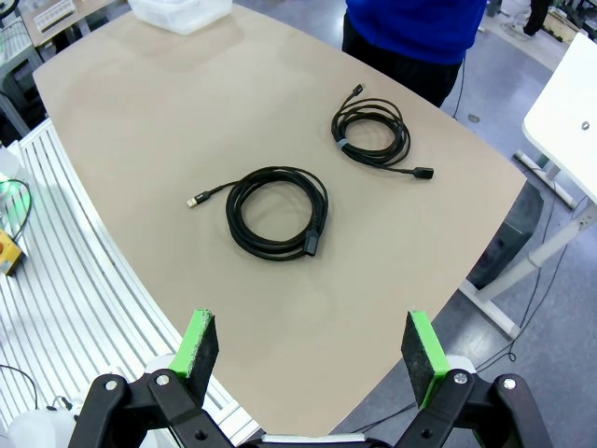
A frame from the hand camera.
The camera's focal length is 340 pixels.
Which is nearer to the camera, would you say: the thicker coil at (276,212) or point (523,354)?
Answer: the thicker coil at (276,212)
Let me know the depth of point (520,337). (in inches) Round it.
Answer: 47 in
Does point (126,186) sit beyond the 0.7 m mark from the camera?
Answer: no
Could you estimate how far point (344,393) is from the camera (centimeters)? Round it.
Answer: 37 cm
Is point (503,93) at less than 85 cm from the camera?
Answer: no
